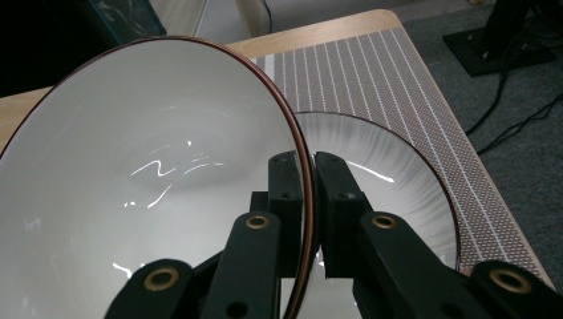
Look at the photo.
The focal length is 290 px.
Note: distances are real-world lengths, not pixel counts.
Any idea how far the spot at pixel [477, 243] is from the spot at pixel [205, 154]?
17.4cm or so.
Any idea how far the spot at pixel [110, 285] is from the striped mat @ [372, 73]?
28.0cm or so.
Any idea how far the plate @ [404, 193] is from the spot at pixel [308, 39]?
24.8cm or so.
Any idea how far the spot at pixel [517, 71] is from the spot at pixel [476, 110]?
27.0cm or so.
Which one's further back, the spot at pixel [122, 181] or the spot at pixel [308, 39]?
The spot at pixel [308, 39] is the farther one.
